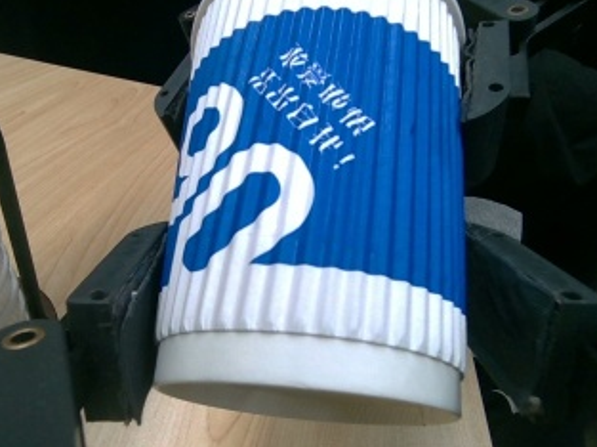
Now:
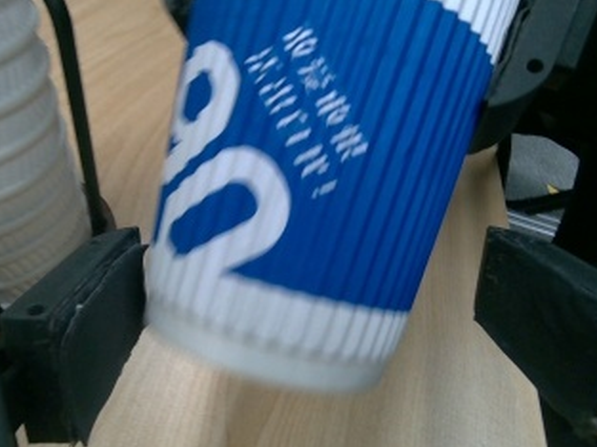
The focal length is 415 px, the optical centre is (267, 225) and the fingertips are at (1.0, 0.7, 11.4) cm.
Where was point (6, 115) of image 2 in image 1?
out of view
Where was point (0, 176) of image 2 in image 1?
out of view
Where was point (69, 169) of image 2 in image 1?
[5, 268]
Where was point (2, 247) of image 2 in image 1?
out of view
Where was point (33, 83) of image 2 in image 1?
out of view
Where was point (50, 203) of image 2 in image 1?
out of view
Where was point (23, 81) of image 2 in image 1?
out of view
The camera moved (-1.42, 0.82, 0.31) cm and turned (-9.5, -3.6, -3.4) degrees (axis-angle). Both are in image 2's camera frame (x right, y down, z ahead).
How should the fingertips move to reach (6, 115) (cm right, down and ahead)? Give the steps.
Same point in image 1: out of view, so can't triangulate
Depth by eye: about 12.7 cm
Right of the camera = (x - centre x) * depth / focal length = (6 - 267) * 12.7 / 415 = -8.0 cm
Down from the camera = (y - centre y) * depth / focal length = (115 - 225) * 12.7 / 415 = -3.4 cm
From the fingertips = (right, down, depth) - fingertips = (-8.0, -3.4, 12.7) - (1.0, 0.7, 11.4) = (-9.0, -4.1, 1.3) cm
Would the fingertips close on that exact spot? no
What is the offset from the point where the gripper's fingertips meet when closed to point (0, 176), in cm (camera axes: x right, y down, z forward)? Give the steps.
Same point in image 1: out of view, so can't triangulate
Depth by eye: about 13.6 cm
Right of the camera = (x - centre x) * depth / focal length = (0 - 267) * 13.6 / 415 = -8.7 cm
Down from the camera = (y - centre y) * depth / focal length = (176 - 225) * 13.6 / 415 = -1.6 cm
From the fingertips = (right, down, depth) - fingertips = (-8.7, -1.6, 13.6) - (1.0, 0.7, 11.4) = (-9.7, -2.3, 2.2) cm
Would the fingertips close on that exact spot? no
